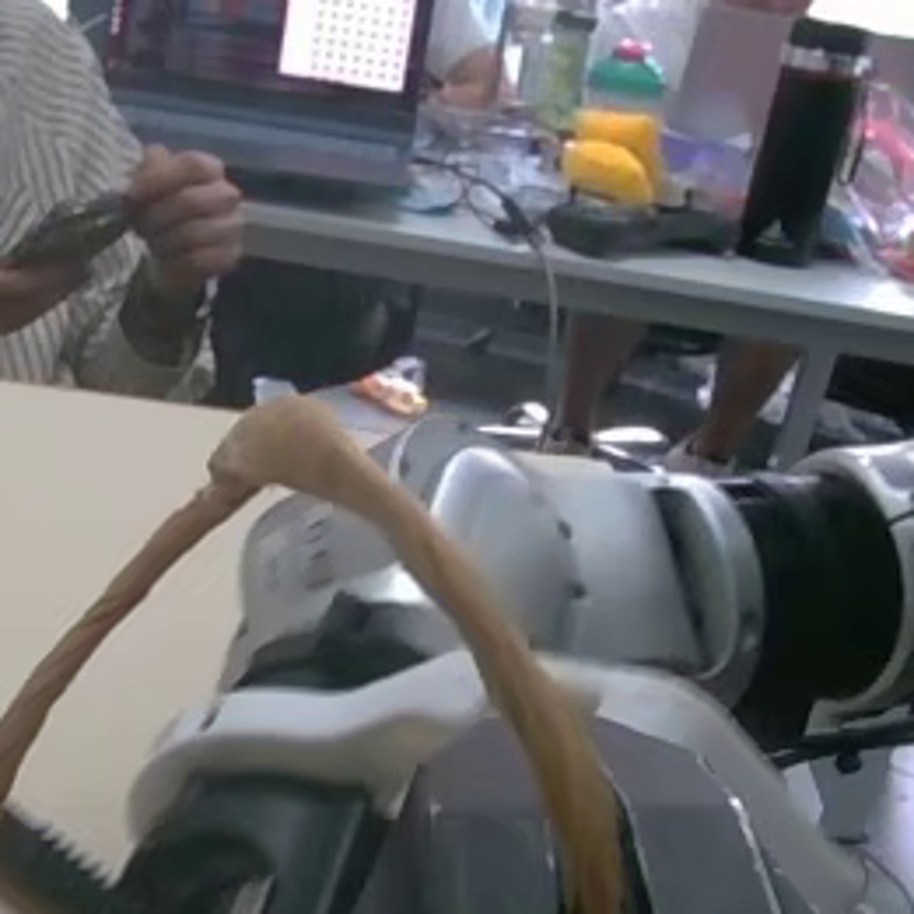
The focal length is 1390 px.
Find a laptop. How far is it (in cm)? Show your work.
Pixel: (267, 36)
Endpoints: (112, 17), (420, 61)
Apparent size = √((420 − 112)² + (61 − 17)²) = 311 px
Real size ≈ 27.4 cm
Distance = focal length × real size / apparent size = 1390 × 27.4 / 311 = 122.5 cm
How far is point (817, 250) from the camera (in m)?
1.236
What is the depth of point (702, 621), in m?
0.324
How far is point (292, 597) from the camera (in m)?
0.281
